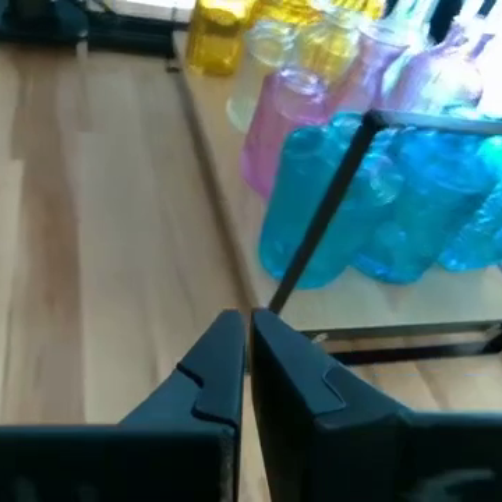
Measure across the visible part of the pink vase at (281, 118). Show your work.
Real size ≈ 8.6 cm
Edge pixels: (241, 172), (315, 74)
Apparent size = √((315 - 241)² + (172 - 74)²) = 123 px
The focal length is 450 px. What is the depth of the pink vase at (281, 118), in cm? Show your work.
Distance = focal length · real size / apparent size = 450 · 8.6 / 123 = 31.5 cm
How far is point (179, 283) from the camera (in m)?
0.324
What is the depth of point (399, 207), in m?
0.258
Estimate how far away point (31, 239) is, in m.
0.323
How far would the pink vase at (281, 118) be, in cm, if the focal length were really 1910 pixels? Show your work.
Distance = focal length · real size / apparent size = 1910 · 8.6 / 123 = 133.5 cm
